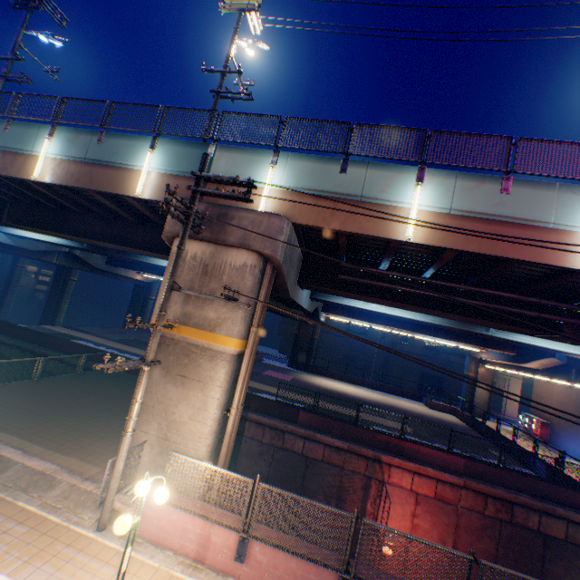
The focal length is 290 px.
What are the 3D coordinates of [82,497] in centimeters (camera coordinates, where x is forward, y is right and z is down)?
(775, -554, 556)

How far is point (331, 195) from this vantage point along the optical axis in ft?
32.6

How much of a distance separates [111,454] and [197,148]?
450 inches

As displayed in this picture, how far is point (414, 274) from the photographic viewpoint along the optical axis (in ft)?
40.7

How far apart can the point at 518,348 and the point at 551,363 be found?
277cm

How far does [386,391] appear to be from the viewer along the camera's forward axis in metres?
36.9

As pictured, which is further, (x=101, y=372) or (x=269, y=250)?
(x=101, y=372)

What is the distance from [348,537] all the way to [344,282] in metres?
8.79

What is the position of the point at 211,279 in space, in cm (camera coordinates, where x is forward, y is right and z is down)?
(940, -254, -34)

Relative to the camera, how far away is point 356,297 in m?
13.8

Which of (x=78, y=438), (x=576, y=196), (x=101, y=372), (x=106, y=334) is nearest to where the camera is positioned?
(x=576, y=196)

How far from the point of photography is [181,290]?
7.68 metres

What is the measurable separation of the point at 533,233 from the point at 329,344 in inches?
1658

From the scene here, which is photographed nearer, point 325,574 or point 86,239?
point 325,574

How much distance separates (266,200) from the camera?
10.3 metres

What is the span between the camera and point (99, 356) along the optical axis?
65.7 feet

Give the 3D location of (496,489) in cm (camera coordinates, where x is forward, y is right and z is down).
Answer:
(1470, 1045, 1013)

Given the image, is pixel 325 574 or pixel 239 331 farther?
pixel 239 331

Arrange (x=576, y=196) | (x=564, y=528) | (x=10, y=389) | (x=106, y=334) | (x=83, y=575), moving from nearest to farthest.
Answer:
(x=83, y=575), (x=576, y=196), (x=10, y=389), (x=564, y=528), (x=106, y=334)

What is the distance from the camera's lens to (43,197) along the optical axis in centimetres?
1516

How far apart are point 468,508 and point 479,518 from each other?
669 millimetres

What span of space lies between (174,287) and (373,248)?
7.51 meters

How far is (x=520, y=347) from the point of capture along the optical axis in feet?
82.8
